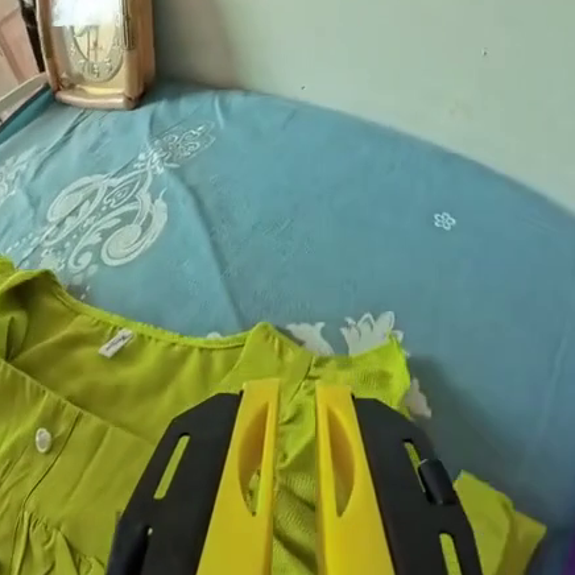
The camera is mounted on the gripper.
| measured distance the surface at <219, 292> to the surface at <128, 318> | 10.5 centimeters |
| Distance (the surface at <500, 87>, the surface at <210, 350>) | 48.9 centimeters |
| estimated depth of the surface at <516, 141> | 45.5 centimeters |
| range to the surface at <500, 87> | 42.6 centimeters |
